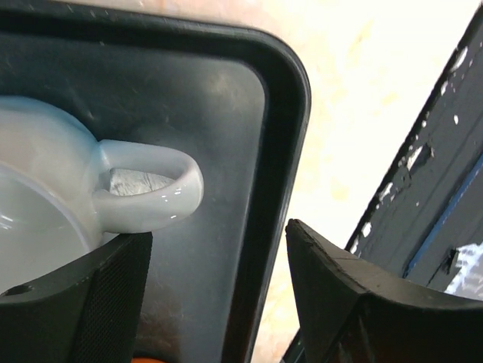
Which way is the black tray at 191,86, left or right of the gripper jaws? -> Left!
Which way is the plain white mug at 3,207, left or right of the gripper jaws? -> Left!
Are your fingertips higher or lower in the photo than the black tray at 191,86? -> In the photo, the fingertips appear lower than the black tray at 191,86.
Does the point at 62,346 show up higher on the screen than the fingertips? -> No.
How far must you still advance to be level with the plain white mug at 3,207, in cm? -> 2 cm or so.
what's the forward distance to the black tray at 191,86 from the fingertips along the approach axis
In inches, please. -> Roughly 3 in ahead of the tips.
